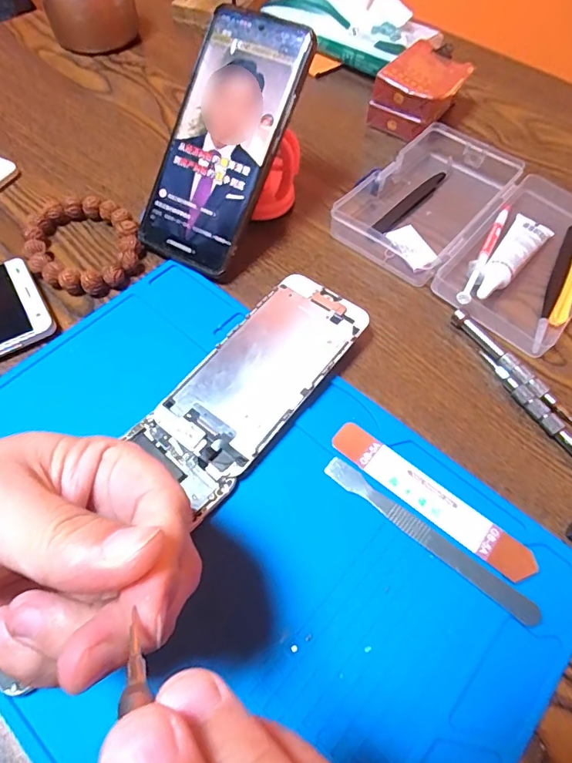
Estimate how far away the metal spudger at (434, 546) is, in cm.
24.5
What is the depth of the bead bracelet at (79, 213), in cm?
34.1
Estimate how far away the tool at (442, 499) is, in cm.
25.4
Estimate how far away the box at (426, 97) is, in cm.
42.6
